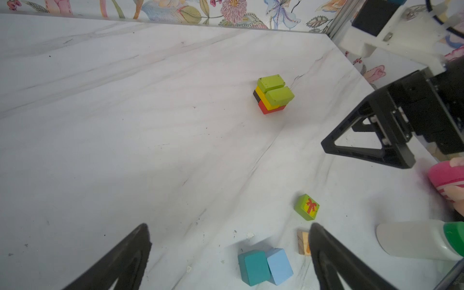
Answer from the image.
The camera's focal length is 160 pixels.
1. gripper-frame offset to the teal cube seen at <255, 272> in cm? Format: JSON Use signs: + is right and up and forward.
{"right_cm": 3.4, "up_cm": -14.3, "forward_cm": 5.2}
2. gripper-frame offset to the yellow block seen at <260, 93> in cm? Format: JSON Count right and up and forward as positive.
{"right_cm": 7.4, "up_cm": 1.2, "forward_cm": 31.7}
